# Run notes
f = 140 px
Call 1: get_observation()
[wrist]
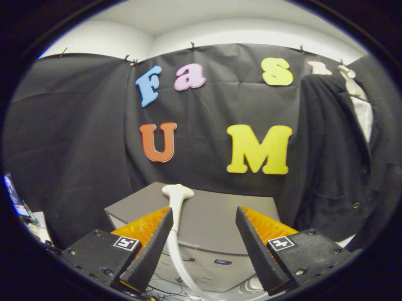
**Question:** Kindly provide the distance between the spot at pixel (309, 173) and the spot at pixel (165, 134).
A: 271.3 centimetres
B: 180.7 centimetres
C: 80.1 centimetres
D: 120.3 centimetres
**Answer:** C

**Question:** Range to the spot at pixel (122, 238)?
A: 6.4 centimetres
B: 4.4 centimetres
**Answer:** A

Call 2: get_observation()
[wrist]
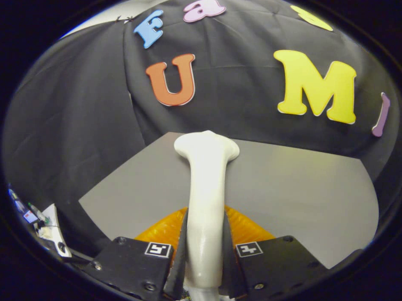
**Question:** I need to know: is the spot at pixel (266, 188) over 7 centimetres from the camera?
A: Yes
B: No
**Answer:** A

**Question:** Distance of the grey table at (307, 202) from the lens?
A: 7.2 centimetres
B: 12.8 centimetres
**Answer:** B

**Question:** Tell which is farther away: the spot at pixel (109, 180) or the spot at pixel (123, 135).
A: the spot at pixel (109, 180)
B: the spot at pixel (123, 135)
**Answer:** B

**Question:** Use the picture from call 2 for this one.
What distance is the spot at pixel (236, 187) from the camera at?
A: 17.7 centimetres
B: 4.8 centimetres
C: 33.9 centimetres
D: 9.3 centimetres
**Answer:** A

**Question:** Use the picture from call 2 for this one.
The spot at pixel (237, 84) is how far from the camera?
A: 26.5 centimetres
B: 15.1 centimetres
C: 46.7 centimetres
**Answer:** C

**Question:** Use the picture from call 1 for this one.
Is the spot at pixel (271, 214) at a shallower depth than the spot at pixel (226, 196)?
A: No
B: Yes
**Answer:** B

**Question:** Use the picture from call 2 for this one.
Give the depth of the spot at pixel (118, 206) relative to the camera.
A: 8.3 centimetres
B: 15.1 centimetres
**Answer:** B

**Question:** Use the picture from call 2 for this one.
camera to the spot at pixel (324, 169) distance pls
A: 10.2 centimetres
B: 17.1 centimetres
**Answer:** B

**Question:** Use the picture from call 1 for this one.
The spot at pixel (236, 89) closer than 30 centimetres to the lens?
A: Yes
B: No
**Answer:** B

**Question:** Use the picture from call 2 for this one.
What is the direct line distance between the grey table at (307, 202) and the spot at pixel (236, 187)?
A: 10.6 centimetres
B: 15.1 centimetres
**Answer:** A

